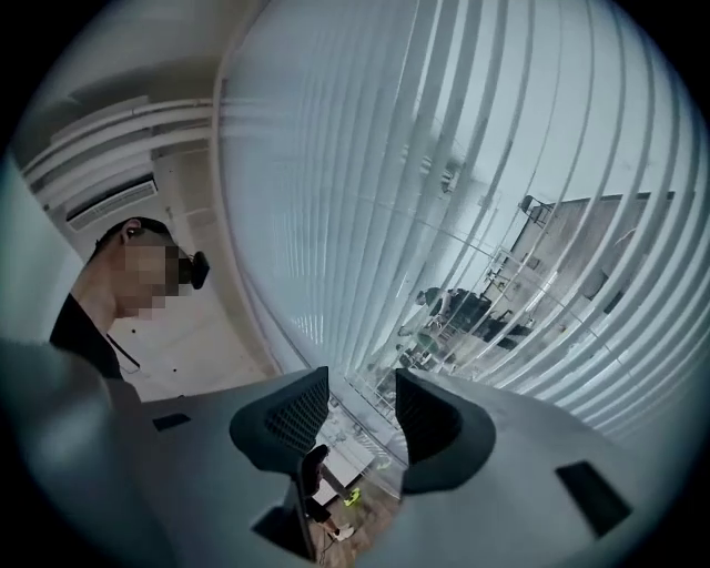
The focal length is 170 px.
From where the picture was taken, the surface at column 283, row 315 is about 59.3 centimetres away.
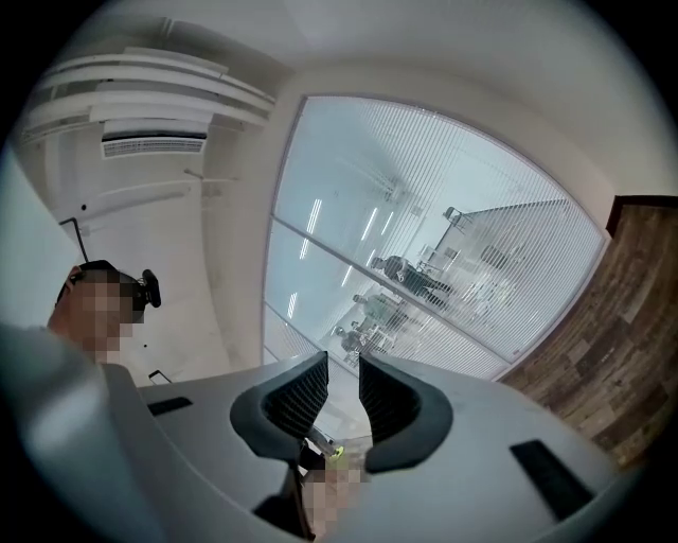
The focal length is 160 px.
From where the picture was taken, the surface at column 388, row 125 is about 73.0 centimetres away.
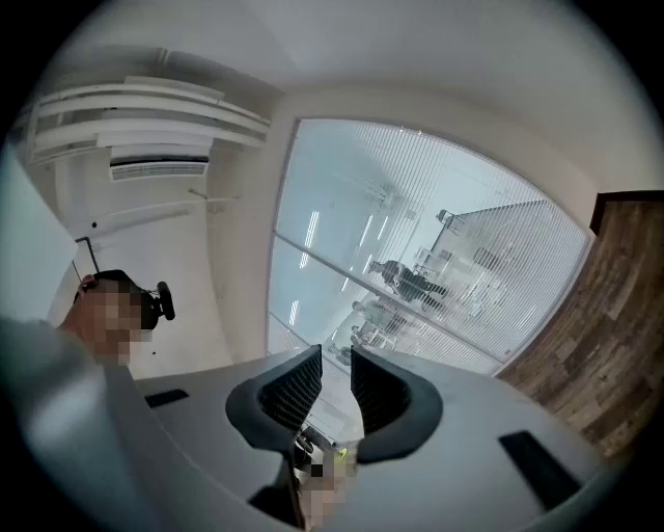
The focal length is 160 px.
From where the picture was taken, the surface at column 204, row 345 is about 217.8 centimetres away.
